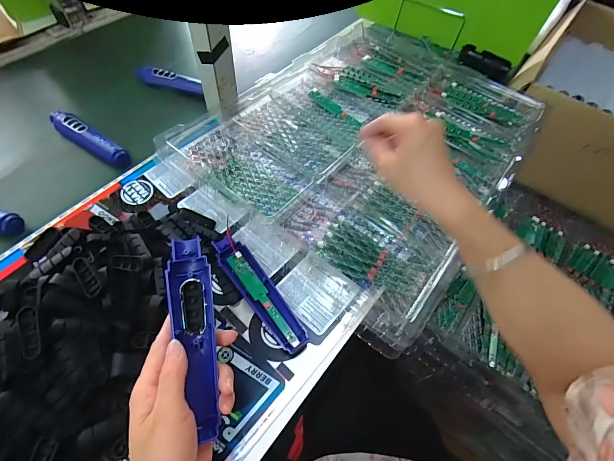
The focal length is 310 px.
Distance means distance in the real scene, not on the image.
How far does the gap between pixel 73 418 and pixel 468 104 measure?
2.409ft

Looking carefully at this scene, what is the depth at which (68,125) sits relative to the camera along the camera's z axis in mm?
518

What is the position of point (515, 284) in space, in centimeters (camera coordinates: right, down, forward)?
(18.6, 4.8, 28.1)

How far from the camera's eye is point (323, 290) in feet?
1.313

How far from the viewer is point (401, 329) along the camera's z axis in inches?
13.83

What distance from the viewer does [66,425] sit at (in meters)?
0.283

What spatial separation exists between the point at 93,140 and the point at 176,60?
36.1 centimetres

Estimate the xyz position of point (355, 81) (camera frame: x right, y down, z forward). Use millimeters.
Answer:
(96, -294, 619)

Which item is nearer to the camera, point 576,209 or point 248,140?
point 248,140

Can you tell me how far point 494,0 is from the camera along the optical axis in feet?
2.242

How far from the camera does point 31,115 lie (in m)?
0.613

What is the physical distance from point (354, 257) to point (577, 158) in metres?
0.579

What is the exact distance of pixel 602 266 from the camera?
611 mm

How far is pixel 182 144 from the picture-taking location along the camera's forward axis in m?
0.489

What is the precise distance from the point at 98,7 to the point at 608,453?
107.4cm

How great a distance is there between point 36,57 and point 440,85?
0.848m

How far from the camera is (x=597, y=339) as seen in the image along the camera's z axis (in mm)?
254

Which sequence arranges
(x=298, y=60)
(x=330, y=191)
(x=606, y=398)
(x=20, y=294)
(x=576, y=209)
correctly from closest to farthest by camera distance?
(x=606, y=398)
(x=20, y=294)
(x=330, y=191)
(x=298, y=60)
(x=576, y=209)

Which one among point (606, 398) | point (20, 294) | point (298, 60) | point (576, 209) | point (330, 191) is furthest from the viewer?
point (576, 209)

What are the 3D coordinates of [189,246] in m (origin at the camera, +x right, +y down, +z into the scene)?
(-0.114, 0.016, 0.308)

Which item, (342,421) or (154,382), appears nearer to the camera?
(154,382)

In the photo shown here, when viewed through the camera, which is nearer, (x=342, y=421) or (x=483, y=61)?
(x=342, y=421)
